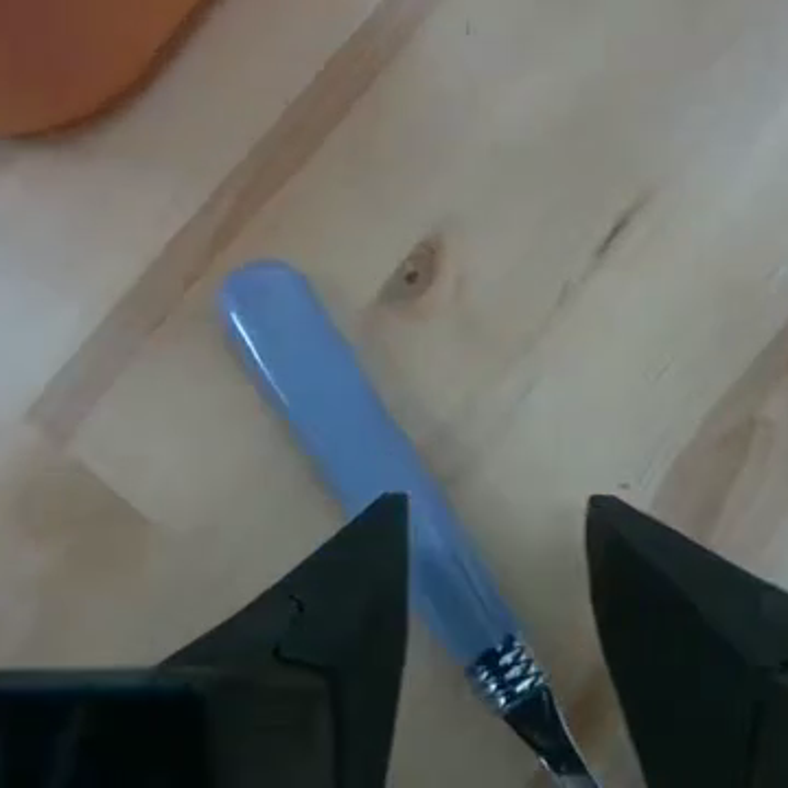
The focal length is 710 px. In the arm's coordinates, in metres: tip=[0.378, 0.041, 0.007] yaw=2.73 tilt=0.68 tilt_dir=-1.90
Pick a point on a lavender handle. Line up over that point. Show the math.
Lavender handle: pixel (430, 559)
Where the gripper would land: (499, 538)
Gap right in the picture ≈ -0.011 m
Gap up in the picture ≈ -0.004 m
Picture right, in the arm's axes = (cos(yaw), sin(yaw)) = (cos(2.73), sin(2.73)) = (-0.916, 0.400)
Picture up, in the arm's axes = (-sin(yaw), cos(yaw)) = (-0.400, -0.916)
Move = gap right × picture right + gap up × picture up = -0.011 × (-0.916, 0.400) + (-0.004) × (-0.400, -0.916) = (0.012, -0.001) m
Target = tip + move = (0.378, 0.041) + (0.012, -0.001) = (0.390, 0.040) m
Length of the move = √(0.012² + (-0.001)²) = 0.012 m
Already lined up (within 0.02 m)? 0.012 < 0.02, so yes
